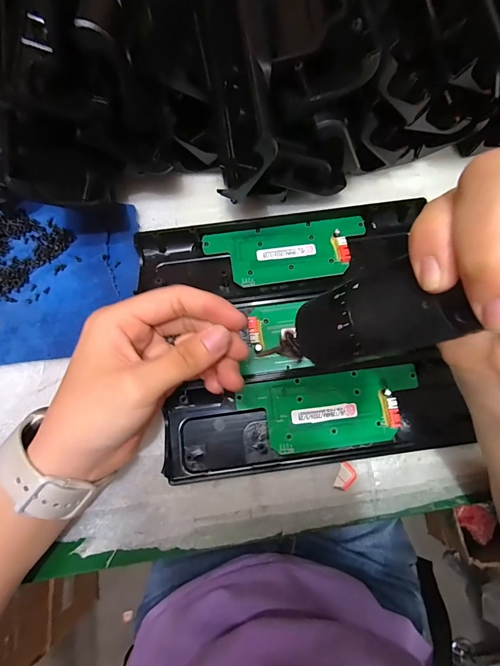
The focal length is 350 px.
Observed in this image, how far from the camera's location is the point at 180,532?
25.2 cm

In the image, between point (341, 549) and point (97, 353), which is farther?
point (341, 549)

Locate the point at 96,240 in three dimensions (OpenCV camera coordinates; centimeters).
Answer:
(-13.0, -7.9, 30.5)

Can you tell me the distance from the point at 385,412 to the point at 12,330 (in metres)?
0.30

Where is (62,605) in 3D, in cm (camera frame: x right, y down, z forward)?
(-41.6, 61.2, 78.8)

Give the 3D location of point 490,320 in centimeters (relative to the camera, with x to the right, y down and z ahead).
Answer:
(6.8, -0.3, 9.3)

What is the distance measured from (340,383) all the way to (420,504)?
0.360 feet

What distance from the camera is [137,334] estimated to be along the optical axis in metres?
0.20

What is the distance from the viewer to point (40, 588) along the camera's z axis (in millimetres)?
700

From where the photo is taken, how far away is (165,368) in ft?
0.60

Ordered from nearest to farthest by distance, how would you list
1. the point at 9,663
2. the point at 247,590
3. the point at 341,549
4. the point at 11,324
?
the point at 11,324
the point at 247,590
the point at 341,549
the point at 9,663

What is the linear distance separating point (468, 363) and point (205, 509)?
0.21m

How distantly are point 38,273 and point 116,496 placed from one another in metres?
0.19

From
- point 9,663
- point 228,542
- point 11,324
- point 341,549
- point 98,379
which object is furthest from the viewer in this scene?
point 9,663

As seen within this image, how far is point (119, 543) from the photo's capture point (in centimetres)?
25.3

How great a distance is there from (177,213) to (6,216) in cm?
14.6

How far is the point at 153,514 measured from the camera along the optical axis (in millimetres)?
253

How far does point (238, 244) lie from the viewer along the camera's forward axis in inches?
11.59

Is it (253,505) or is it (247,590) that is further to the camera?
(247,590)

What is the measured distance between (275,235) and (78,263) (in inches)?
6.60

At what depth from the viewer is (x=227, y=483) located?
0.855 feet

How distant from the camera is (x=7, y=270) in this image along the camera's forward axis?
303mm
